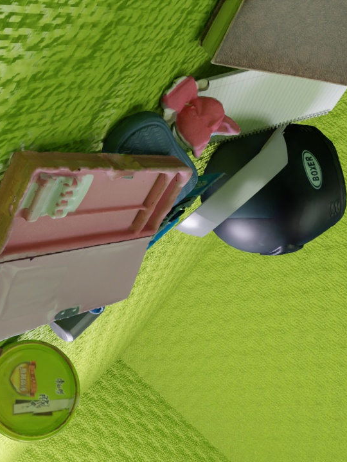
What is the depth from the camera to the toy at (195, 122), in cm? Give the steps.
Edges: (181, 76), (227, 135)
Real size parallel to the image plane ≈ 8.2 cm
Size in pixels = √((227 - 181)² + (135 - 76)²) = 75 px
Focal length ≈ 590 px
Distance from the camera = focal length × real size / size in pixels = 590 × 8.2 / 75 = 64.5 cm
